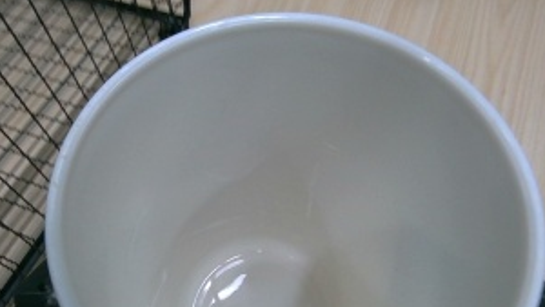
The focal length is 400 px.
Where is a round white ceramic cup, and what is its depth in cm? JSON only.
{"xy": [351, 135], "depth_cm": 7.6}
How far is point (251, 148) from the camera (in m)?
0.086
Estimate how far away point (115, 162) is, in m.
0.065
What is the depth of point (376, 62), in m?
0.062
